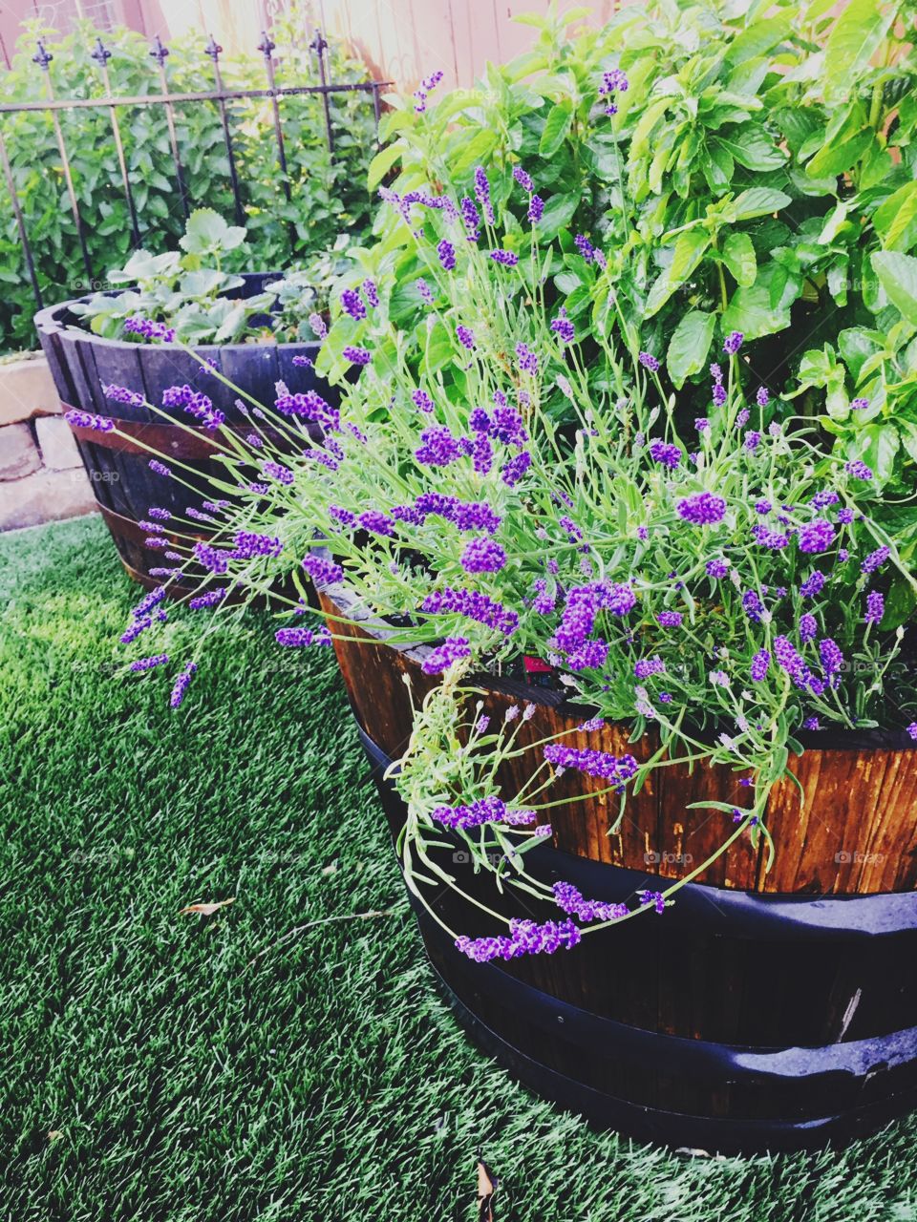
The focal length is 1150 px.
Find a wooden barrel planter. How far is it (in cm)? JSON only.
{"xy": [156, 429], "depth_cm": 192.6}
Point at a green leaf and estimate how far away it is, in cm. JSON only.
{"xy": [677, 269], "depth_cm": 117.3}
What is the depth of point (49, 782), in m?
1.741
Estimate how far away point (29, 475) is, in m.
2.727
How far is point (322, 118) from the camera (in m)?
2.814
